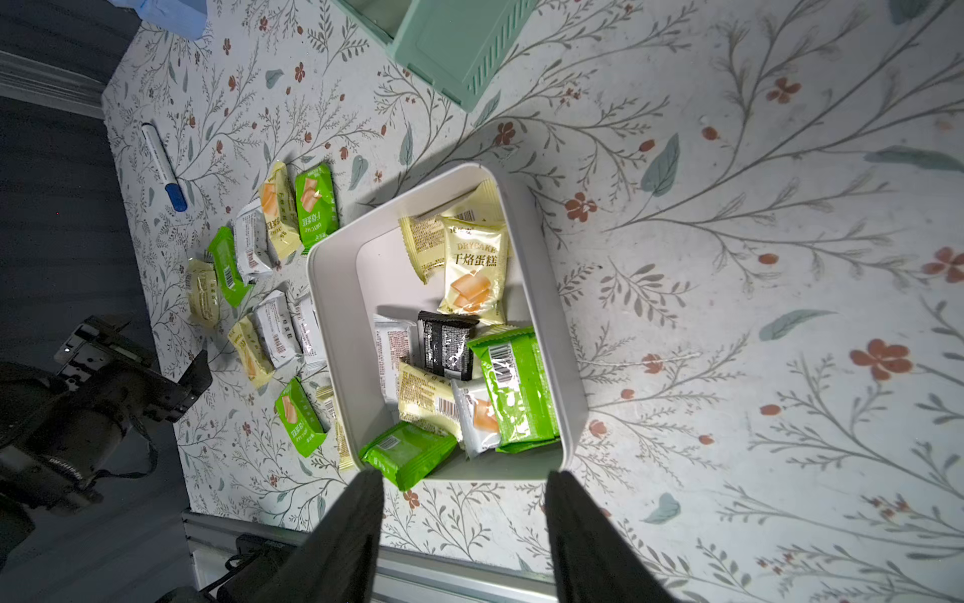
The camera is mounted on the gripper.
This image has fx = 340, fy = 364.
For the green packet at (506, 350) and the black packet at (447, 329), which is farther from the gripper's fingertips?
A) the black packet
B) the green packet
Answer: A
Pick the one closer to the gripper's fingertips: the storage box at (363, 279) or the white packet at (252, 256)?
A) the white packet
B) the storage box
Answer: B
